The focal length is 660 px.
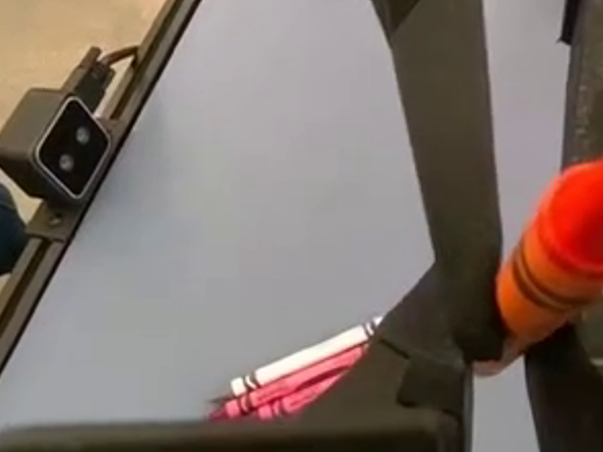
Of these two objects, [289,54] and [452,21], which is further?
[289,54]

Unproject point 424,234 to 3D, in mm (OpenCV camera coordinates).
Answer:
(66, 4, 349)

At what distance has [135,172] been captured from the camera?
405mm

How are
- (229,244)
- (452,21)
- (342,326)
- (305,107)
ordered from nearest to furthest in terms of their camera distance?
(452,21) < (342,326) < (229,244) < (305,107)

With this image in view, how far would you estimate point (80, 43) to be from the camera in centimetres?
166.5

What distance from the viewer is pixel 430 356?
0.071 metres

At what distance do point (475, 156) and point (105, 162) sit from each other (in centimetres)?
35.0

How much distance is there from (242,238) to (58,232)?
0.098m

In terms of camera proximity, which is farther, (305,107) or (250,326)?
(305,107)

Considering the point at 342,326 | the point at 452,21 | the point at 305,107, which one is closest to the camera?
the point at 452,21

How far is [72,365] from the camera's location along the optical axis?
1.159 feet

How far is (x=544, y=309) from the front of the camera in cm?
7.3

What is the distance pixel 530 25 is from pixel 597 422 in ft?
1.280

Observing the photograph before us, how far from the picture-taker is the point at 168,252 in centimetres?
37.4

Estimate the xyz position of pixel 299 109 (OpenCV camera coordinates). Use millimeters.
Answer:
(0, -71, 406)

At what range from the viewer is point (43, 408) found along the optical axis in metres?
0.346

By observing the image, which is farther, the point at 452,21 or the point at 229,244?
the point at 229,244

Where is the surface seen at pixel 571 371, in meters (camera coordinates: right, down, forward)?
(0.030, 0.017, 0.072)

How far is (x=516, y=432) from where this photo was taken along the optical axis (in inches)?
11.56

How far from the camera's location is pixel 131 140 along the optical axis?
417 millimetres

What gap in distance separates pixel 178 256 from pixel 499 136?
18.9cm

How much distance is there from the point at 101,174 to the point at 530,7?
285mm
